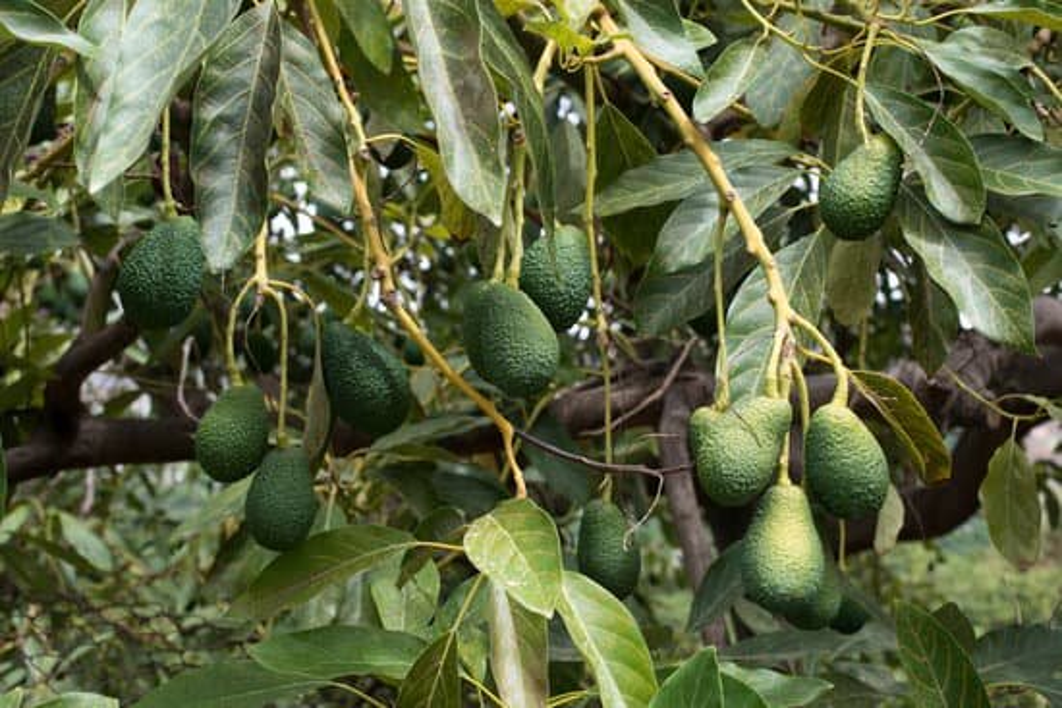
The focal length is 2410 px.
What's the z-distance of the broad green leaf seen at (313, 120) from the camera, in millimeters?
approximately 1888mm

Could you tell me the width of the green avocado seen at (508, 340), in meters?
approximately 0.067m

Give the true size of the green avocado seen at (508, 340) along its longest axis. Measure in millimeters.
approximately 97mm

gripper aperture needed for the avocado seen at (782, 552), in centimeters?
approximately 6.1cm

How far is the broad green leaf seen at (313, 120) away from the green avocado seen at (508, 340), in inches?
approximately 9.2in

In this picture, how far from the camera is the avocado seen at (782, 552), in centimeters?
approximately 179.8cm

